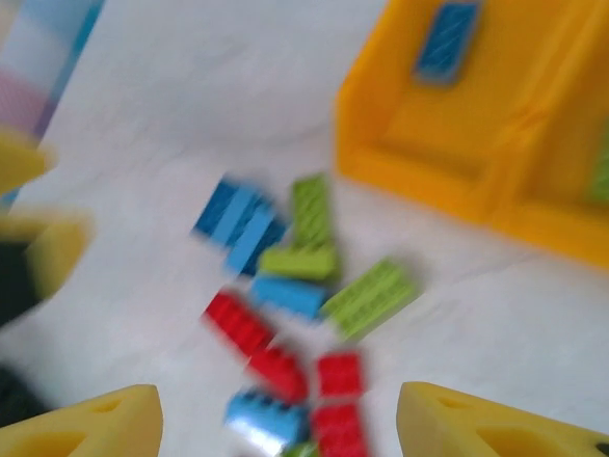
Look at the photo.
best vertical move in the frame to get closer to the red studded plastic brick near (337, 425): down
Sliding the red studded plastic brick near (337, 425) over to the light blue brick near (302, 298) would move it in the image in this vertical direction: up.
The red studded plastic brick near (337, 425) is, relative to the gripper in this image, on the right.
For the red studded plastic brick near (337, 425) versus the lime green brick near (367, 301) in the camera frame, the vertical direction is down.
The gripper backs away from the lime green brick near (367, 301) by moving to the left.
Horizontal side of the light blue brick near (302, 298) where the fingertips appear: left
